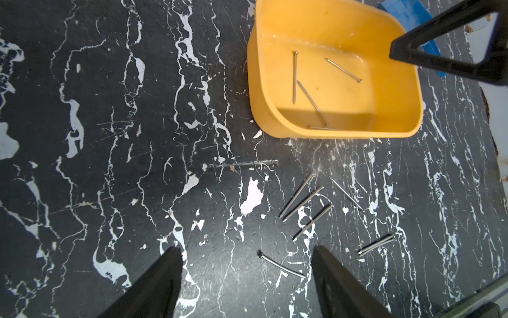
the bent nail seen at x=281, y=266 approach-axis distance ahead of gripper:
7 cm
left/right shift for the bent nail seen at x=281, y=266:
right: 4 cm
Image vertical correction to aim the gripper at the bent nail seen at x=281, y=266:
down
